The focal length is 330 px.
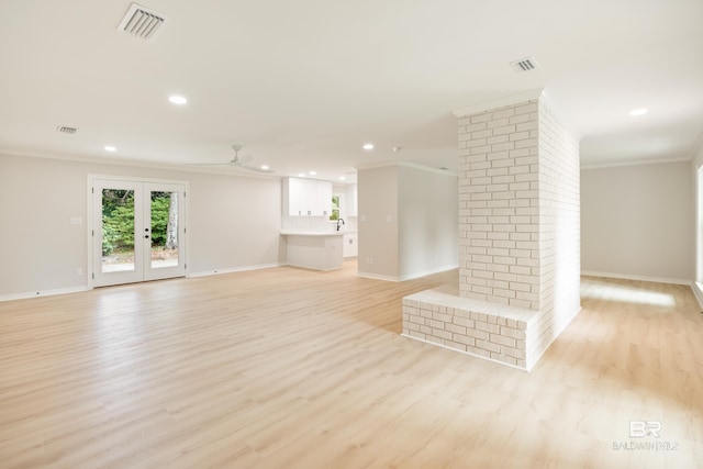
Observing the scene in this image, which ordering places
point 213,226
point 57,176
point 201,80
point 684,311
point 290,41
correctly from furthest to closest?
1. point 213,226
2. point 57,176
3. point 684,311
4. point 201,80
5. point 290,41

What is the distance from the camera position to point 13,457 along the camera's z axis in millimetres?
1792

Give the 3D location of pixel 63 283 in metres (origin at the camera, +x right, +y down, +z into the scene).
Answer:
(-5.16, 0.88, 5.91)

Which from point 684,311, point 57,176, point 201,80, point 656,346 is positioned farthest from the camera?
point 57,176

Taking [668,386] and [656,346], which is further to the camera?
[656,346]

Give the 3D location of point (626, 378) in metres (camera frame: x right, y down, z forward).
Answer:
(2.21, 1.16, 2.66)

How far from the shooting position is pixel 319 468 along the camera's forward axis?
1698mm

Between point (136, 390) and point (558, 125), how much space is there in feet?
15.3

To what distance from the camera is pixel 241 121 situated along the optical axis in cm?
393

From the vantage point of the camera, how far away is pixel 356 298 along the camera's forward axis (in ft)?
17.6

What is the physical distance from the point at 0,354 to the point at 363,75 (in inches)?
169

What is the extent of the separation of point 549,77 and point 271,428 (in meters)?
3.36

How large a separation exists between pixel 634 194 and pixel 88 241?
35.1 feet

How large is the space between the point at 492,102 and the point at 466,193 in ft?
3.00

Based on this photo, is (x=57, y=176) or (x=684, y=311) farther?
(x=57, y=176)

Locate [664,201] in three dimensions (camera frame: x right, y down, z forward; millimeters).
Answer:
(6060, -639, 6406)

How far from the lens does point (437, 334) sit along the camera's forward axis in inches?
131

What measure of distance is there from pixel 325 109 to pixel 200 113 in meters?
1.39

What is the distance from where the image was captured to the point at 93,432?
2008 millimetres

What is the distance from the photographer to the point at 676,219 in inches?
248

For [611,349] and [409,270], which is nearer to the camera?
[611,349]

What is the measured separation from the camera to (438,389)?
8.18 feet

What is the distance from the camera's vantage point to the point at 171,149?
5.45m
